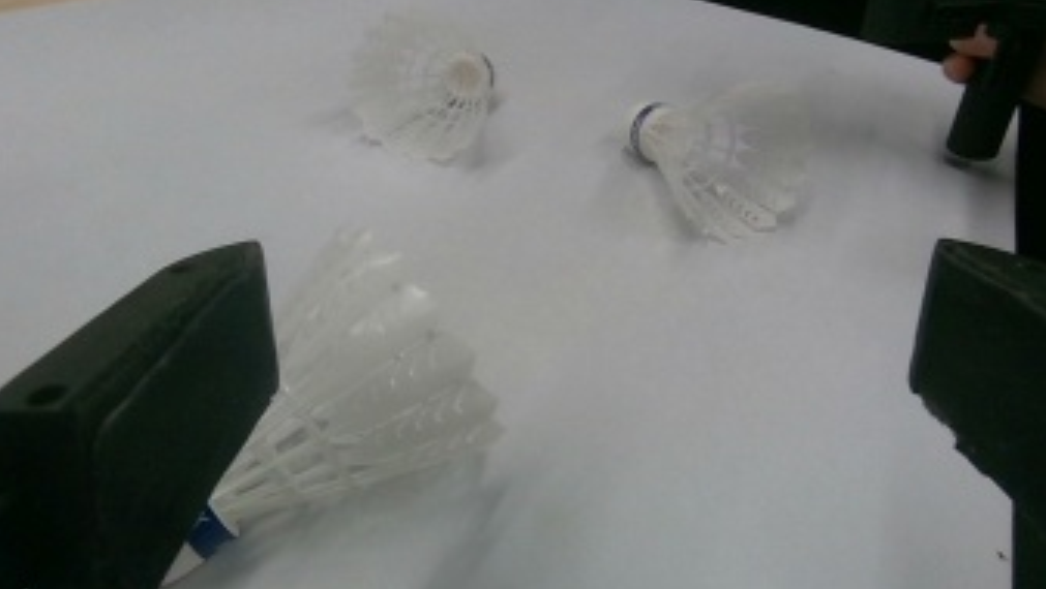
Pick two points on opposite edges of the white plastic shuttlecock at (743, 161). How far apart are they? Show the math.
Physical span ~ 5.9 cm
Edge pixels: (667, 177), (809, 148)
Span in pixels = sqrt((809 - 667)**2 + (177 - 148)**2) = 145 px
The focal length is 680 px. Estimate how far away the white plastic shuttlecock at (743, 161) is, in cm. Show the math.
Depth = focal length * physical span / span in pixels = 680 * 5.9 / 145 = 27.7 cm
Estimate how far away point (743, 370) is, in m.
0.210
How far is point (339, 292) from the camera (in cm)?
14.2
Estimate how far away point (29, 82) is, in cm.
31.1
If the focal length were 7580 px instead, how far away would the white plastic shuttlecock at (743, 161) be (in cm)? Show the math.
Depth = focal length * physical span / span in pixels = 7580 * 5.9 / 145 = 308.4 cm
